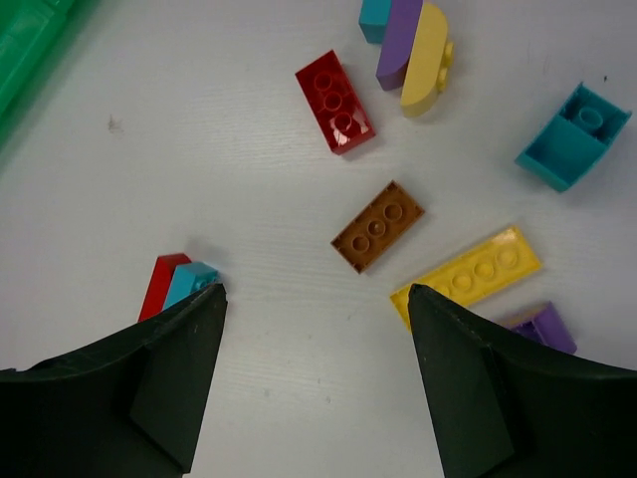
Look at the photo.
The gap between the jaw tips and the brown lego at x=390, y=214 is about 141 millimetres.
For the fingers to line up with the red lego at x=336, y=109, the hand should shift 14 millimetres to the right.
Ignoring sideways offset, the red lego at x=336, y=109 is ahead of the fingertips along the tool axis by 161 millimetres.
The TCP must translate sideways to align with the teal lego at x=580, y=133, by 136 millimetres to the right.
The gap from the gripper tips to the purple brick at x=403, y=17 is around 190 millimetres.
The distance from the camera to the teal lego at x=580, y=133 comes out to 199 millimetres.
